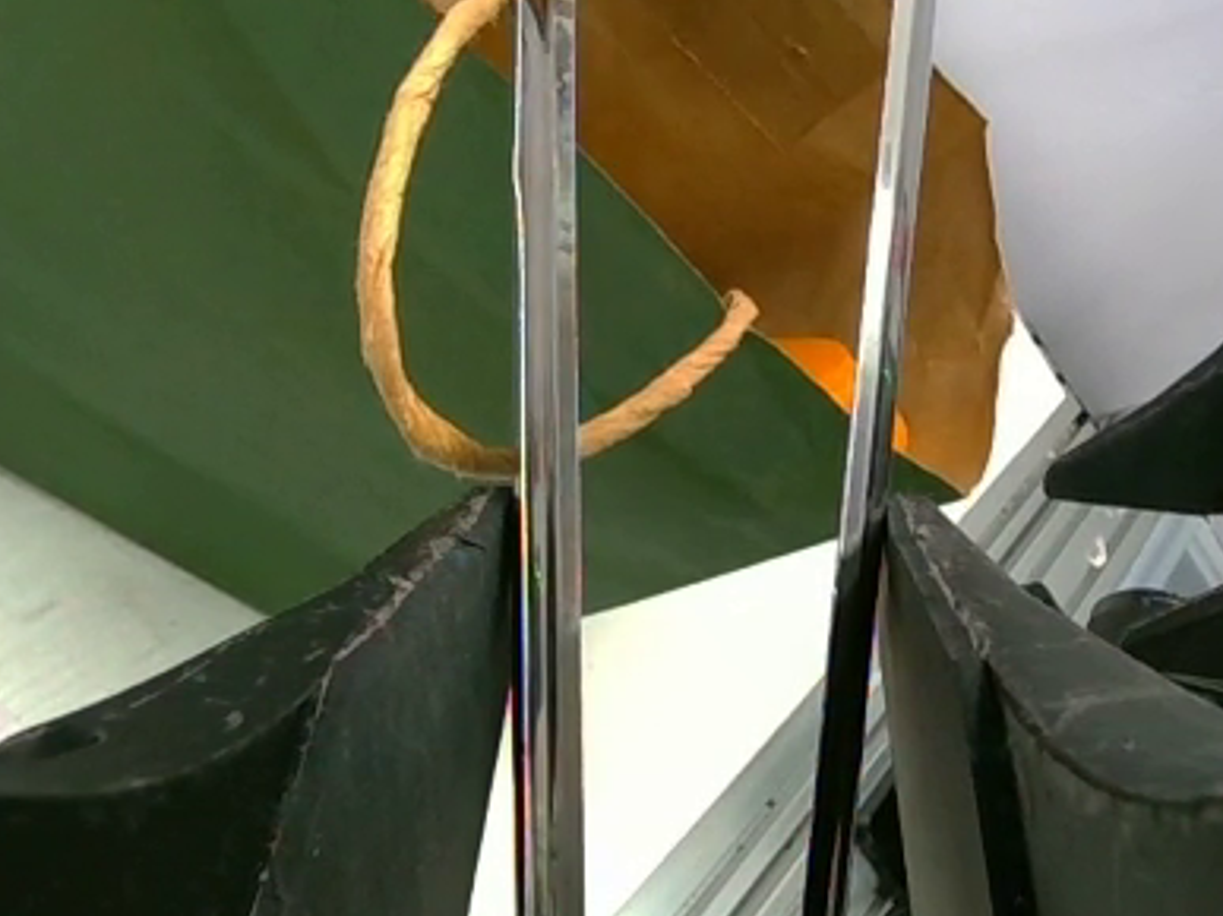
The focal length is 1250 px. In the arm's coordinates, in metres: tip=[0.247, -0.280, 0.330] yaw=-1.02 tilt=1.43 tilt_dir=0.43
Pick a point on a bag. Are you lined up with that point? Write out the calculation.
Bag: pixel (86, 257)
Going straight down, the gripper lands at: (49, 832)
Gap right in the image ≈ -0.052 m (as if seen from straight overhead; perspective puts the point's pixel right of the landing spot)
Gap up in the image ≈ 0.106 m
Image right, in the arm's axes = (cos(yaw), sin(yaw)) = (cos(-1.02), sin(-1.02)) = (0.523, -0.852)
Image up, in the arm's axes = (-sin(yaw), cos(yaw)) = (0.852, 0.523)
Move = gap right × image right + gap up × image up = -0.052 × (0.523, -0.852) + 0.106 × (0.852, 0.523) = (0.063, 0.100) m
Target = tip + move = (0.247, -0.280) + (0.063, 0.100) = (0.310, -0.180) m
Length of the move = √(0.063² + 0.100²) = 0.118 m
Lined up (within 0.02 m)? 0.118 ≥ 0.02, so no
